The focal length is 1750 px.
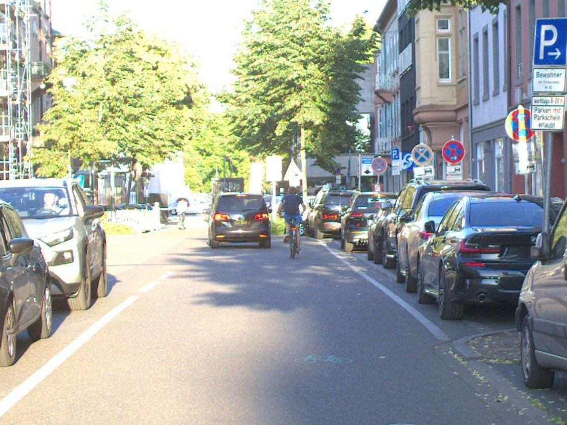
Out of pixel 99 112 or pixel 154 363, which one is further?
pixel 99 112

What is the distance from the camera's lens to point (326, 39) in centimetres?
7131

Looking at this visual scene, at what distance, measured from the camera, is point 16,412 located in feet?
39.7

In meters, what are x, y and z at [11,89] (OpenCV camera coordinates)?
(-12.35, -5.58, 79.87)

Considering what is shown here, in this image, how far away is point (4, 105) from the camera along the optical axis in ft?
258

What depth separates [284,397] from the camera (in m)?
12.9

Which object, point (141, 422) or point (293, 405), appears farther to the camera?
point (293, 405)

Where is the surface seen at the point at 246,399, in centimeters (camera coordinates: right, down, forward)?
(-27, 136, 1284)

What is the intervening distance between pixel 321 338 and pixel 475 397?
197 inches

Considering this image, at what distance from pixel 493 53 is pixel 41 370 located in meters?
42.4

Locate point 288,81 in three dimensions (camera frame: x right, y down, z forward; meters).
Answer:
(0.19, -5.39, 72.80)

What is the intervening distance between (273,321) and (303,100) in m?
52.9

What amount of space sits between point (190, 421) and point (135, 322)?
27.0 ft

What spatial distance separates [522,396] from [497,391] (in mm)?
603

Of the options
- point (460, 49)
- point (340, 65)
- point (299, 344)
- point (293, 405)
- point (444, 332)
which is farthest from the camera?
point (340, 65)

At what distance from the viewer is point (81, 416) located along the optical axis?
11.8m

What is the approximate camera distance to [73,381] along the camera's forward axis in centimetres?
1394

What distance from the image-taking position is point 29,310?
49.5 ft

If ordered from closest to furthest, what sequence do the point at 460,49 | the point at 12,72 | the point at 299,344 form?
the point at 299,344, the point at 460,49, the point at 12,72

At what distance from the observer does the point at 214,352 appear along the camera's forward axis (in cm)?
1629

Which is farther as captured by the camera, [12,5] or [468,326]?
[12,5]

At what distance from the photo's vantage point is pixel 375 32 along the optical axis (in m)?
72.4

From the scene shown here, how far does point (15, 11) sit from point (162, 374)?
6723 centimetres
